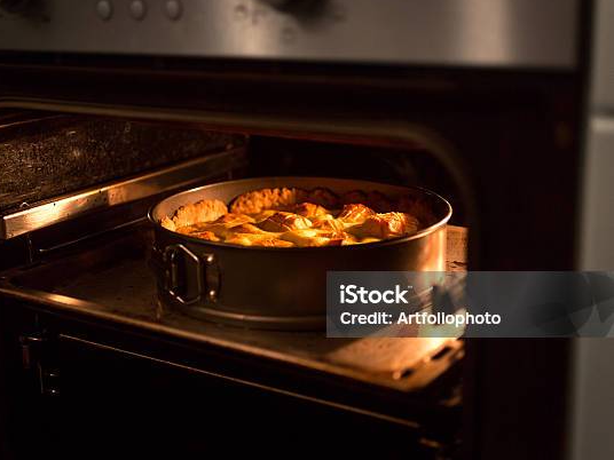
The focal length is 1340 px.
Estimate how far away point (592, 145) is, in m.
0.91
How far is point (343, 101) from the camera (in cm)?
98.3
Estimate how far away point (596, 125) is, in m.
0.91
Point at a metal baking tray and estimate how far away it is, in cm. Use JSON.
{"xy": [138, 308], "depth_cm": 119.7}
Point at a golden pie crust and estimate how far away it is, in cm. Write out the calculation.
Position in the image: (299, 217)
Endpoints: (162, 220), (427, 215)
Span in pixels = √((427 − 162)² + (220 − 215)²) = 265 px
Physical span ≈ 25.2 cm
Depth = focal length × physical span / span in pixels = 1340 × 25.2 / 265 = 127.4 cm
